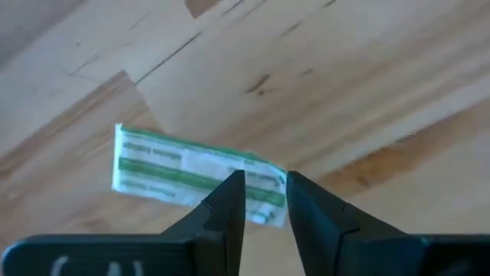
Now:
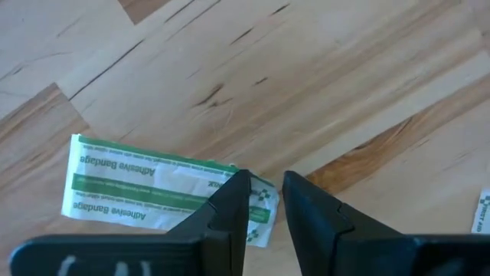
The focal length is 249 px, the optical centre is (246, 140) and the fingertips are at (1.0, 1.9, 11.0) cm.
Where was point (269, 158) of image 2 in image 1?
[308, 147]
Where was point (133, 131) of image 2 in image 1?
[186, 114]
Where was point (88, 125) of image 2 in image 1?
[149, 107]
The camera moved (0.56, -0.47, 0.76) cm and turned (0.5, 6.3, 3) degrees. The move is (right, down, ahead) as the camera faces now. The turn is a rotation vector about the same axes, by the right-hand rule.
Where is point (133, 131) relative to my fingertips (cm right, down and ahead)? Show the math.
Same point in image 1: (186, 114)
Lens distortion: small
Corrected for the turn = (186, 114) rotated by (-0.5, -6.3, -3) degrees = (155, 119)
Parallax in x = 155 - 133 = 22 px
Pixels from centre = 155 - 246 = -91 px
Depth = (focal length * move right - pixels from centre * move ahead) / parallax = (249 * 0.56 - (-91) * 0.76) / 22 = (139.44 - (-69.16)) / 22 = 208.6 / 22 = 9.5 cm
Right of the camera = (x - centre x) * depth / focal length = (133 - 246) * 9.5 / 249 = -4.3 cm
Down from the camera = (y - centre y) * depth / focal length = (131 - 140) * 9.5 / 249 = -0.3 cm
From the fingertips = (right, down, depth) - fingertips = (-4.3, -0.3, 9.5) - (1.0, 1.9, 11.0) = (-5.3, -2.2, -1.5) cm
Would the fingertips close on that exact spot? no
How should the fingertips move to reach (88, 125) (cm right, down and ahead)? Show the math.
Same point in image 1: (149, 107)
Lens distortion: small
Corrected for the turn = (149, 107) rotated by (-0.5, -6.3, -3) degrees = (114, 114)
Parallax in x = 114 - 88 = 26 px
Pixels from centre = 114 - 246 = -132 px
Depth = (focal length * move right - pixels from centre * move ahead) / parallax = (249 * 0.56 - (-132) * 0.76) / 26 = (139.44 - (-100.32)) / 26 = 239.76 / 26 = 9.2 cm
Right of the camera = (x - centre x) * depth / focal length = (88 - 246) * 9.2 / 249 = -5.8 cm
Down from the camera = (y - centre y) * depth / focal length = (125 - 140) * 9.2 / 249 = -0.6 cm
From the fingertips = (right, down, depth) - fingertips = (-5.8, -0.6, 9.2) - (1.0, 1.9, 11.0) = (-6.8, -2.5, -1.8) cm
Would the fingertips close on that exact spot? no
